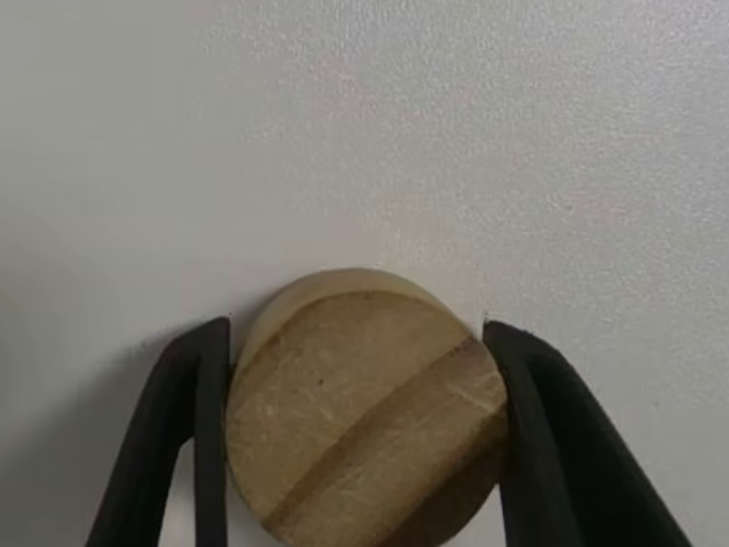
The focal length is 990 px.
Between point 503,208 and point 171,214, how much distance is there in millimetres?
42

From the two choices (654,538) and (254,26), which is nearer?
(654,538)

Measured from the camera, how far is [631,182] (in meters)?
0.131

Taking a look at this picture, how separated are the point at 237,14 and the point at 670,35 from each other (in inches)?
2.11

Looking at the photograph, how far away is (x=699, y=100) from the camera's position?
0.131 metres

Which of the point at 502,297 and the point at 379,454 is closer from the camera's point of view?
the point at 379,454

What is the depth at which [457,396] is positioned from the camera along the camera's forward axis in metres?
0.110

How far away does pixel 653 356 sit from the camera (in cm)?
13.4

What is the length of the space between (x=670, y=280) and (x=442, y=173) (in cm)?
3.3

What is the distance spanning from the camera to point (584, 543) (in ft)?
0.330

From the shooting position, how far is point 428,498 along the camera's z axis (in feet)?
0.364

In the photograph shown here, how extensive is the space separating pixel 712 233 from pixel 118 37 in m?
0.079

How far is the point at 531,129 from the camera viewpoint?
129mm

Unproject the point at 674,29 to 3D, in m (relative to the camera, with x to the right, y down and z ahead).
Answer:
(0.038, -0.030, 0.129)

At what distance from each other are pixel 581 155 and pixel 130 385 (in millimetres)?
65

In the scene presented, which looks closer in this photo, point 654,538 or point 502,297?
point 654,538

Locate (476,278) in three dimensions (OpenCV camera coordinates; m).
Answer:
(0.014, 0.001, 0.130)

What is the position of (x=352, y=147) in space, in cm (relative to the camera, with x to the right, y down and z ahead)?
(-0.2, -1.6, 12.6)

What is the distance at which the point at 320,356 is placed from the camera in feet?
0.352

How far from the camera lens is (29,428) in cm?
12.5
